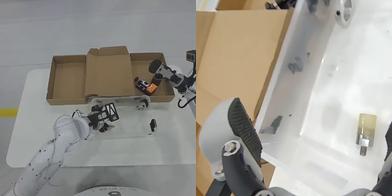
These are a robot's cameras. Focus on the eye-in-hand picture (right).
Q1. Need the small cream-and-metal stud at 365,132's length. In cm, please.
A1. 6.1

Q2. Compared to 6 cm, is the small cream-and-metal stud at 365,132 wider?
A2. No.

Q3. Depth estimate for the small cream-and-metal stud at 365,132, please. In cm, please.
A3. 21.3

